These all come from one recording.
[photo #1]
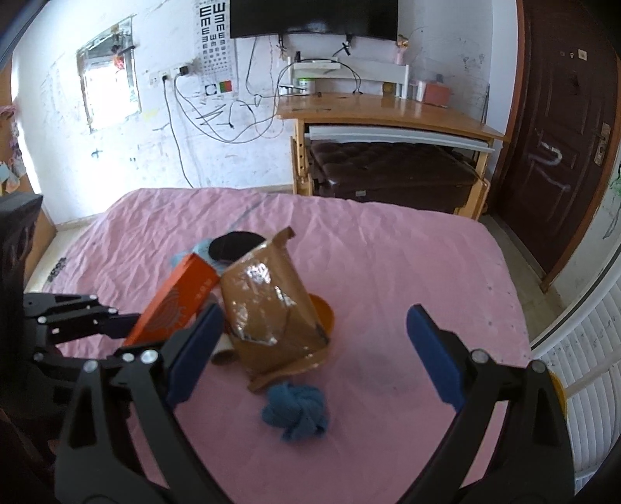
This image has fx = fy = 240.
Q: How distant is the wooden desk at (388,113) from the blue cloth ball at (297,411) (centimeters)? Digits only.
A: 105.0
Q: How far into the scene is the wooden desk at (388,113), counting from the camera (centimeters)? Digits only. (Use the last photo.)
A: 86.6
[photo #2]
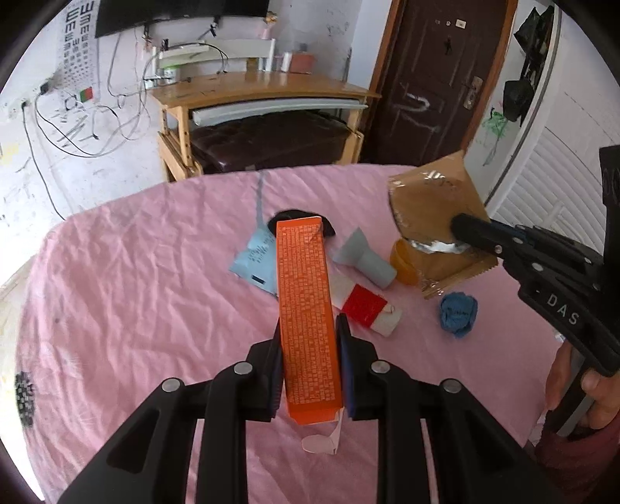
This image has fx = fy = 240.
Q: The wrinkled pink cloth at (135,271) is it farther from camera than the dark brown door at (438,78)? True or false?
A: False.
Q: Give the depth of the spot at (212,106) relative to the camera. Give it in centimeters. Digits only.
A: 66.5
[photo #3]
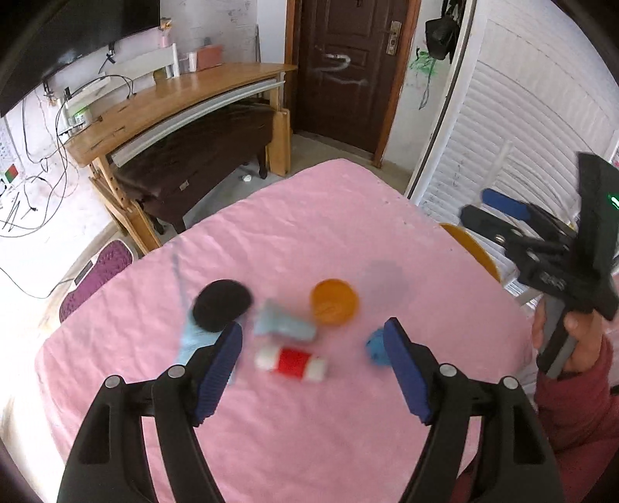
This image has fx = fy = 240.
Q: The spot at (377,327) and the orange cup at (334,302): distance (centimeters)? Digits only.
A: 4.8
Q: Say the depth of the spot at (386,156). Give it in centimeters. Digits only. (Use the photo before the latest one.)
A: 178.5
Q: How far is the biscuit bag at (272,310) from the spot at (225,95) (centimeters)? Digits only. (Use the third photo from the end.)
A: 151.3
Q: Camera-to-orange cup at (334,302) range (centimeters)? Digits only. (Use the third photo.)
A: 20.1
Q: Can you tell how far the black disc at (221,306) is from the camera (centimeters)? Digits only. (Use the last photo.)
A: 19.8
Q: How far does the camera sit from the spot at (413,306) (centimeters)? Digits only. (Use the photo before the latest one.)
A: 17.1
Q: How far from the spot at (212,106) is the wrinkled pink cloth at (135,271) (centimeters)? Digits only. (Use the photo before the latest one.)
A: 80.4
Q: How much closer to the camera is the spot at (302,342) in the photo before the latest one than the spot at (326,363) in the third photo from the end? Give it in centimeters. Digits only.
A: 4.7
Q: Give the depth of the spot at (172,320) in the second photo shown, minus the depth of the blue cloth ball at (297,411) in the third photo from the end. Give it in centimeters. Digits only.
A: 3.4
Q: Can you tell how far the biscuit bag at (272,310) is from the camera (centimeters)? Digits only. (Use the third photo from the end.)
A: 12.5
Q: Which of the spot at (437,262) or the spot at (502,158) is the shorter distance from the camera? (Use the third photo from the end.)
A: spot at (437,262)
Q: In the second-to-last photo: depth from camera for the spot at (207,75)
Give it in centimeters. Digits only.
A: 89.7
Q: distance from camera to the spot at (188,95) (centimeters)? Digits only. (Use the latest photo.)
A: 67.2
